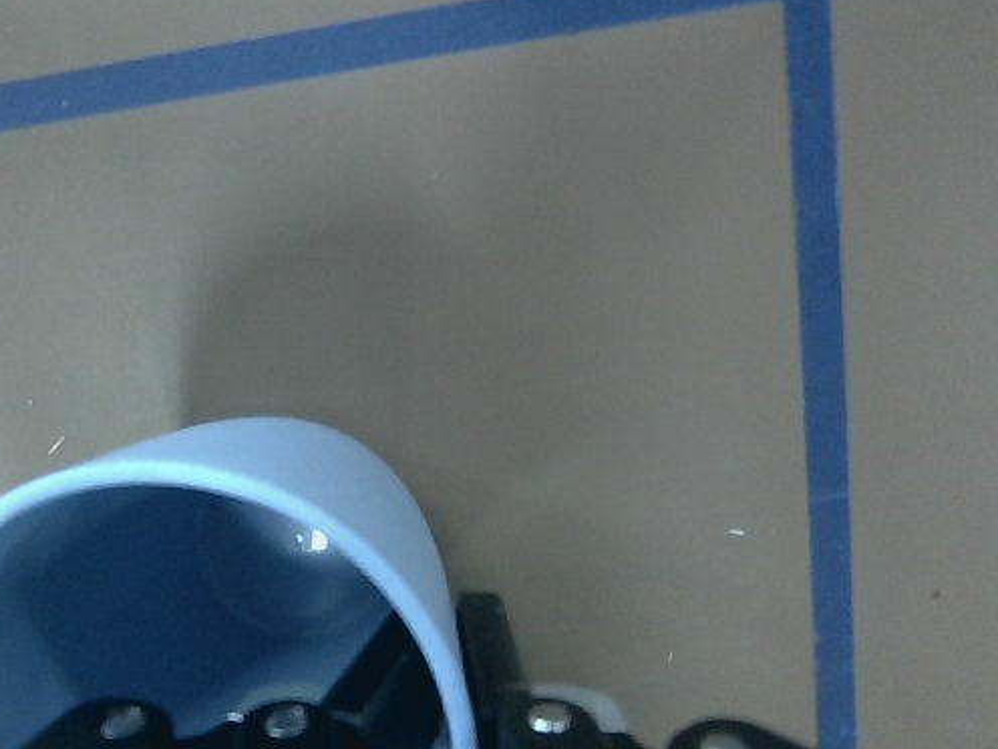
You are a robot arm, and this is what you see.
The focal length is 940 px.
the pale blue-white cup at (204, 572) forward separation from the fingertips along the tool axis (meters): 0.061
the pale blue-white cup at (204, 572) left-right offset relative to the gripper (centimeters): left 5.2
